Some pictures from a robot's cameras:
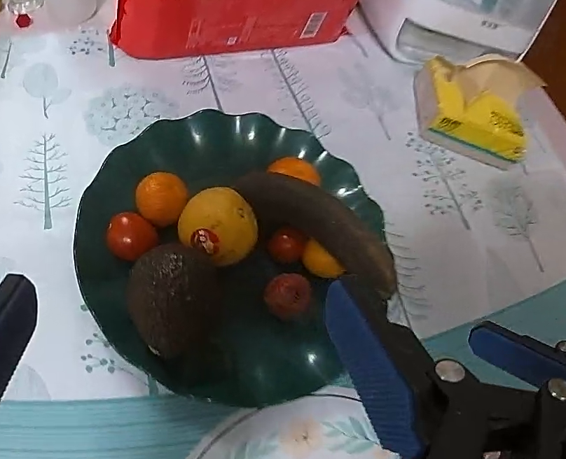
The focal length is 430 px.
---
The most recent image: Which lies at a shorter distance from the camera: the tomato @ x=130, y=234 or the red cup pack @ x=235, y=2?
tomato

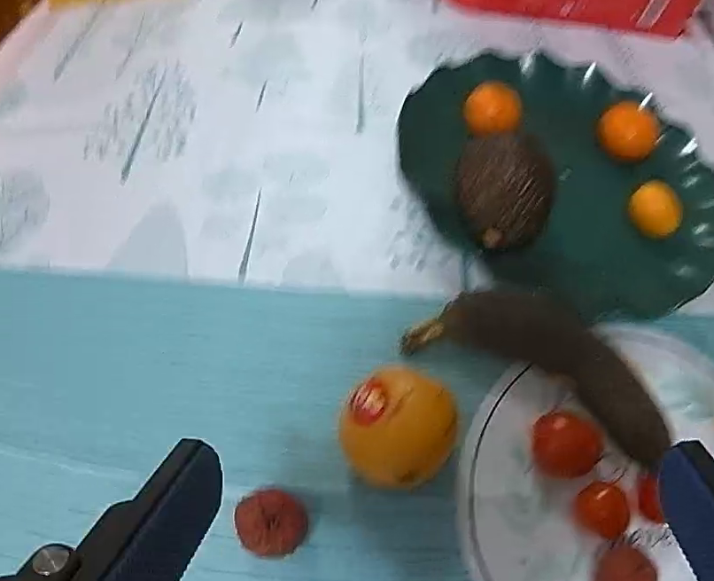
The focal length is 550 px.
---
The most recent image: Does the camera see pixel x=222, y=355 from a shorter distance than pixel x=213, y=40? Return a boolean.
true

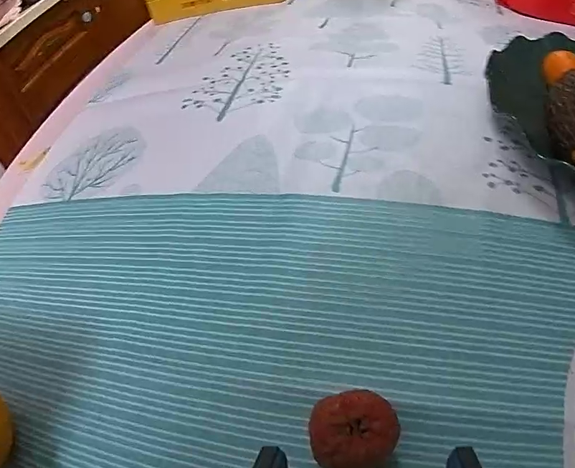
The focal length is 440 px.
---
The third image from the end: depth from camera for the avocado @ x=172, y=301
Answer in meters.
0.243

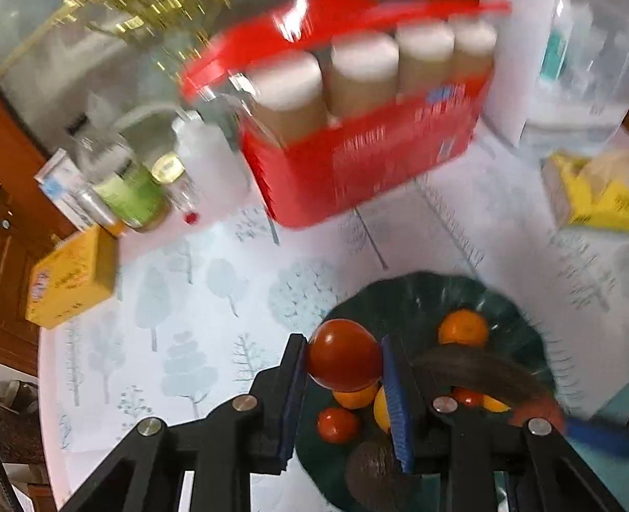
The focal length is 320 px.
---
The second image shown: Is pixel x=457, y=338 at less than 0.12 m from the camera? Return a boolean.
false

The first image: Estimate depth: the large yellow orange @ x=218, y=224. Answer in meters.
0.274

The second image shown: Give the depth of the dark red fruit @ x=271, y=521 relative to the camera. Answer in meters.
0.214

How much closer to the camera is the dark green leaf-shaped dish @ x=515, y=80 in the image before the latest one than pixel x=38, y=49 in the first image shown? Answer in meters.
0.101

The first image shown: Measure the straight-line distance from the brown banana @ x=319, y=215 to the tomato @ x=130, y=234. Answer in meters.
0.131

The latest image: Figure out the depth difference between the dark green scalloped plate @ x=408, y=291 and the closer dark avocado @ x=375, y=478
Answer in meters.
0.106

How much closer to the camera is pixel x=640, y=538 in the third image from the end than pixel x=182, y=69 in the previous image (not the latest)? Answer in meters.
0.168

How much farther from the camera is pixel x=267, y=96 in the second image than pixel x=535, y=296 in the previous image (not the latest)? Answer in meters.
0.212

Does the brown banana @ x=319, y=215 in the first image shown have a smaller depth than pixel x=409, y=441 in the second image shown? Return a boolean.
false

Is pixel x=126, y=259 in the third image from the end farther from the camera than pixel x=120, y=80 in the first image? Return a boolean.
false

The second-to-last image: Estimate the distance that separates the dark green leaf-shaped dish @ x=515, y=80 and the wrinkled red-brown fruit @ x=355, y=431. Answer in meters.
0.267

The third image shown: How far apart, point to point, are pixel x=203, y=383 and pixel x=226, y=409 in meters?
0.018

